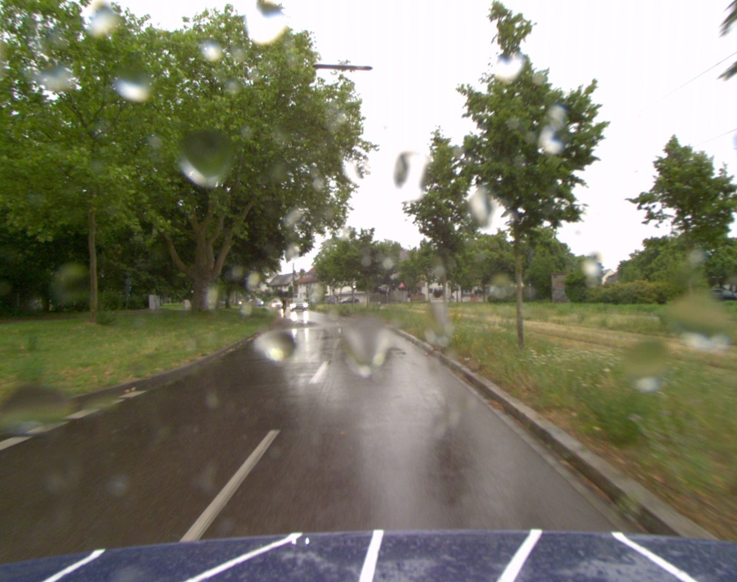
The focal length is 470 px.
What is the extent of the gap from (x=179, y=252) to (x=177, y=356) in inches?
785

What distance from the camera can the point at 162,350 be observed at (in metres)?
13.6

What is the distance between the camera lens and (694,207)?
16964 mm

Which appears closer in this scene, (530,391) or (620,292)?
(530,391)

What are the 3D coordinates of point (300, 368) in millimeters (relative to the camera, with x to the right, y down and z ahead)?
(-1590, 1835, 11007)

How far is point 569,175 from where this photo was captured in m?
8.93

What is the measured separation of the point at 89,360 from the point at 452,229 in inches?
430

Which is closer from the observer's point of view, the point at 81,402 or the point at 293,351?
the point at 81,402

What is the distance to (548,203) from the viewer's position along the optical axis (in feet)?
27.5

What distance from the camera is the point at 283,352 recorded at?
14.4 metres

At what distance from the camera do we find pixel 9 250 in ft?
76.3

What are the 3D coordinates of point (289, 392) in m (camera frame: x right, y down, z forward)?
(-1.39, 1.81, 8.34)

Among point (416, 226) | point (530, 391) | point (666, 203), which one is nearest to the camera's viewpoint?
point (530, 391)

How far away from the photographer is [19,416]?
6.87m

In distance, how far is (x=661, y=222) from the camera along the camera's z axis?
17488mm

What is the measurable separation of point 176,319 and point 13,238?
892 centimetres

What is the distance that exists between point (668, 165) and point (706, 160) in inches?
45.5

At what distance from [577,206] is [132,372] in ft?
31.9

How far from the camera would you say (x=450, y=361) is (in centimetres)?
1042

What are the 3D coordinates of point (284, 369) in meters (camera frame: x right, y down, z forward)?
(-1.98, 1.88, 11.21)

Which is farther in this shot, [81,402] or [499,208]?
[499,208]

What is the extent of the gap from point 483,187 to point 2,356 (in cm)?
1145

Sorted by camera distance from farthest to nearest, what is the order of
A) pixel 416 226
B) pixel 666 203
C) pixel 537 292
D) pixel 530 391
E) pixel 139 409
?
pixel 537 292
pixel 666 203
pixel 416 226
pixel 139 409
pixel 530 391
